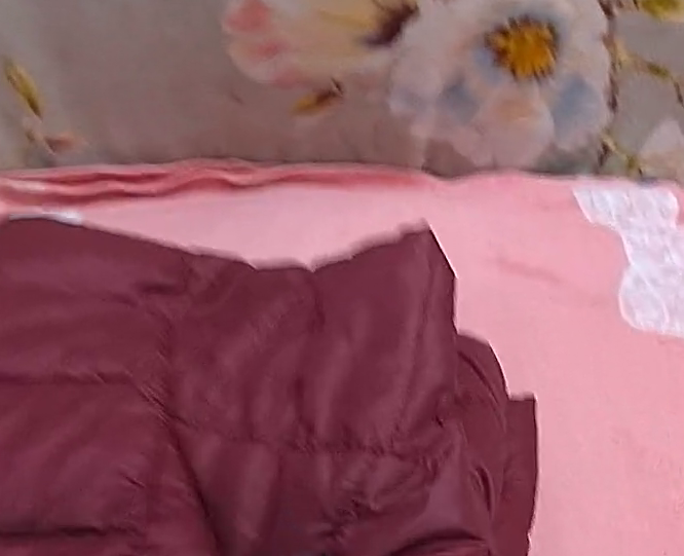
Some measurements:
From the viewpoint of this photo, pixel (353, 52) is 528 millimetres away.
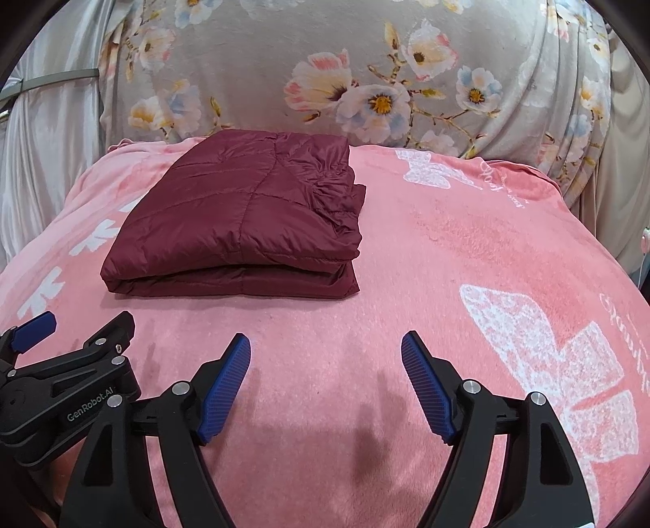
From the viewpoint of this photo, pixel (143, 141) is 595 millimetres away.
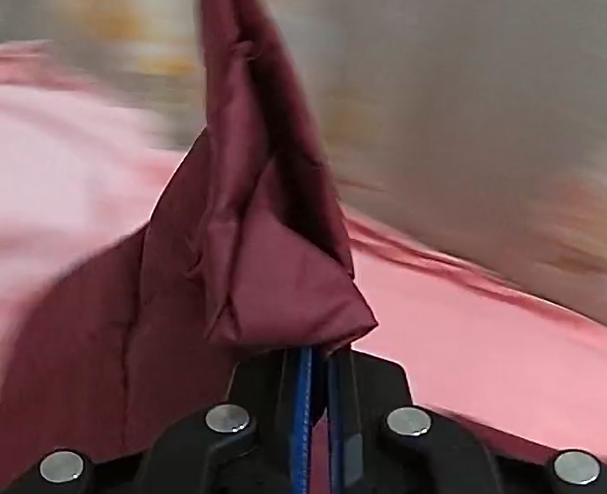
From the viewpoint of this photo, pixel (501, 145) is 468 millimetres away.
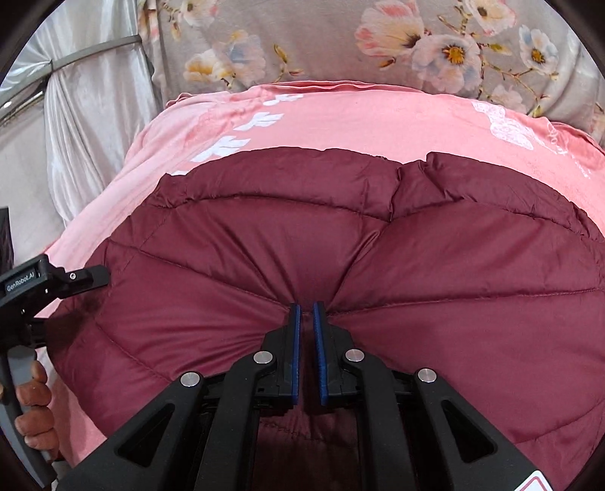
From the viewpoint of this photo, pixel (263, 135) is 400 millimetres away.
